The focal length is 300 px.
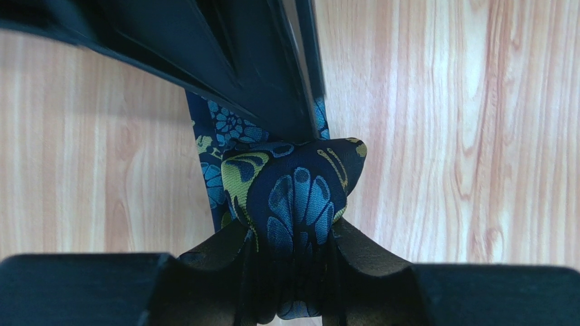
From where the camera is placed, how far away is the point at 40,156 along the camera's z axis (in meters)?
0.164

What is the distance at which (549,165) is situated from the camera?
15.8 centimetres

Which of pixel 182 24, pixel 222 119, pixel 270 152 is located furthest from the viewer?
pixel 222 119

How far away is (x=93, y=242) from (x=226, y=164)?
112 mm

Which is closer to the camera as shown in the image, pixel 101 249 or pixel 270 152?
pixel 270 152

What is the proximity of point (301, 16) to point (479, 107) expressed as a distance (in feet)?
0.356

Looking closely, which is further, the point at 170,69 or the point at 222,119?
the point at 222,119

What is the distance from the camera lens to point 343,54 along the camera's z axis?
158 mm

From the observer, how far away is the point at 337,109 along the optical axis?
0.160 meters

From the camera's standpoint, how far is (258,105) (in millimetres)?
106

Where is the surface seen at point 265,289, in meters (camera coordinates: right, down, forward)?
(-0.010, 0.045, 0.106)

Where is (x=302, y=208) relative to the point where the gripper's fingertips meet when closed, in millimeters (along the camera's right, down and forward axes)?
(3, -4, -47)

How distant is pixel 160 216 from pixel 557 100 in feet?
0.741

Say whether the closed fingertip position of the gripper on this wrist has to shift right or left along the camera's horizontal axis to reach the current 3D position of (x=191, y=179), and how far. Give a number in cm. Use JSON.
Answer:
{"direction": "left", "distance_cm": 5.6}

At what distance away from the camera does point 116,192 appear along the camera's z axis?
164 millimetres

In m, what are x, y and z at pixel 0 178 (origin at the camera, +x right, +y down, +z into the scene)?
(-0.166, 0.007, 0.165)

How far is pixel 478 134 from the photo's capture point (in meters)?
0.158

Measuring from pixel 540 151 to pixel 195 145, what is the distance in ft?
0.619

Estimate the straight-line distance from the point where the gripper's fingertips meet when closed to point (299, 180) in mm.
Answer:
48

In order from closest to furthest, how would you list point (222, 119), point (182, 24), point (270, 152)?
point (182, 24) < point (270, 152) < point (222, 119)

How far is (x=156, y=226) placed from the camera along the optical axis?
165 mm

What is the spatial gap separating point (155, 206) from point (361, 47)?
0.143 meters

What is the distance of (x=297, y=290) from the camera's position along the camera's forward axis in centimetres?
10.7

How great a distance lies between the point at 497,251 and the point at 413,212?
0.169 feet

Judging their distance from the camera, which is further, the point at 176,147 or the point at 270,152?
the point at 176,147

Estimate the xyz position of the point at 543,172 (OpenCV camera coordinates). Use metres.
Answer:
(0.136, 0.004, 0.159)

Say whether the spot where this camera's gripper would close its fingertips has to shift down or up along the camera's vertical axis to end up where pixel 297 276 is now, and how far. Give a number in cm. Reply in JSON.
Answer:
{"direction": "down", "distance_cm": 2.1}
